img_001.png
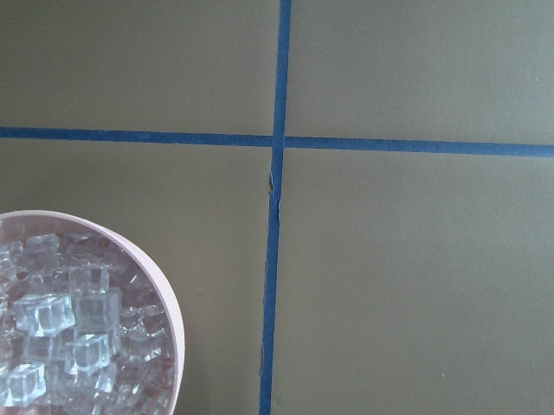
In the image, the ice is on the left.
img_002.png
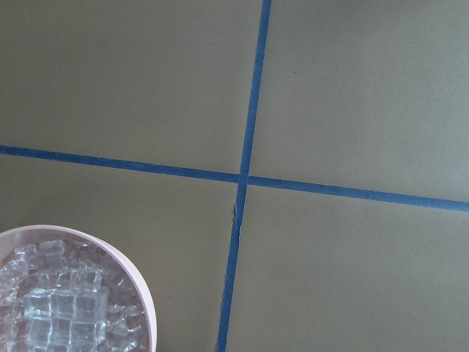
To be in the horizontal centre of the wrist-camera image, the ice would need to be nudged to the right.
